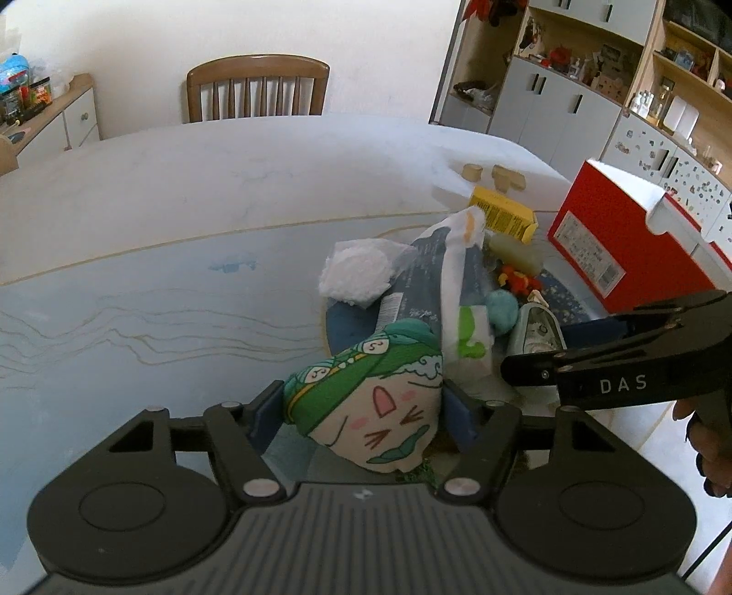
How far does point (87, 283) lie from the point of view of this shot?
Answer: 8.0 inches
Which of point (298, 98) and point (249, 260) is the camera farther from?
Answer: point (298, 98)
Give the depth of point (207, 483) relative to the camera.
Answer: 2.3 inches
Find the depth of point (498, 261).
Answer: 11.2 inches
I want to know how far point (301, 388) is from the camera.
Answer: 5.3 inches
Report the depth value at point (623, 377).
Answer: 4.6 inches
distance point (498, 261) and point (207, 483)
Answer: 11.2 inches
